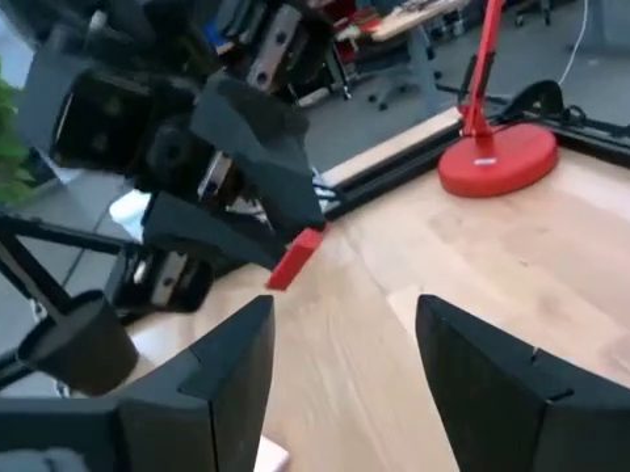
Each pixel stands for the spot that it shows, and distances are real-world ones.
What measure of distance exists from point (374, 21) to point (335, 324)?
254.1 centimetres

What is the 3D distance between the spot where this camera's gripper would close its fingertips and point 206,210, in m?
0.11

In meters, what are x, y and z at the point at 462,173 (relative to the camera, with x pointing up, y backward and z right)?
(0.080, -0.548, 0.189)

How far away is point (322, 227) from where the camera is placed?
164mm

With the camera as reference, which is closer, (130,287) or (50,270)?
(130,287)

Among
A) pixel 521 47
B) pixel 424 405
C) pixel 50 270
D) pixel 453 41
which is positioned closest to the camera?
pixel 424 405

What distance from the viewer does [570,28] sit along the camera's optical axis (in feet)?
10.47

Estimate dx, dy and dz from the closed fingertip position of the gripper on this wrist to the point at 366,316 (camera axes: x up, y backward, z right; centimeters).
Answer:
(-6.6, -33.9, 4.6)

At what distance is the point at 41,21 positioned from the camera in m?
0.21

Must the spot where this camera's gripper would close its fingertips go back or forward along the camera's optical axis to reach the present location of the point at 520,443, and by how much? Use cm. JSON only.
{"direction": "back", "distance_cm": 4.5}

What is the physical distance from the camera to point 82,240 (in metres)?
0.57

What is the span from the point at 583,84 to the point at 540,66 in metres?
0.46

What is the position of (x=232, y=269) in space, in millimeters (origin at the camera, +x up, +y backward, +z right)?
(-51, -647, -126)

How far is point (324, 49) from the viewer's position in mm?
220

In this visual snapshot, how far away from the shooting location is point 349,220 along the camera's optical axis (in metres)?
0.62

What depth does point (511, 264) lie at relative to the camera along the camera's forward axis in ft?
1.39

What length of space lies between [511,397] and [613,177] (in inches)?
19.83

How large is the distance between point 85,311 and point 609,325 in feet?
1.81

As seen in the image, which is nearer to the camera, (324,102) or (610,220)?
(610,220)

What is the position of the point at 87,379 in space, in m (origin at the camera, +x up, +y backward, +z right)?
(-0.172, -0.498, -0.273)

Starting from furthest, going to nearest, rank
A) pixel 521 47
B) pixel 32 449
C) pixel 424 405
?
pixel 521 47
pixel 424 405
pixel 32 449

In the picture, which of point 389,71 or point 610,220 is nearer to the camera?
point 610,220

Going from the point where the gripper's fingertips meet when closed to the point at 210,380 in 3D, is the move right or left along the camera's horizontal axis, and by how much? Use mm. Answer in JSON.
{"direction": "left", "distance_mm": 23}

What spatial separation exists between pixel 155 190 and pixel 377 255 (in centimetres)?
35.1

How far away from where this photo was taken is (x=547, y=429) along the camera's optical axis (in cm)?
5.8

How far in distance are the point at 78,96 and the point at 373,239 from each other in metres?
0.43

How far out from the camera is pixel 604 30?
2.70 meters
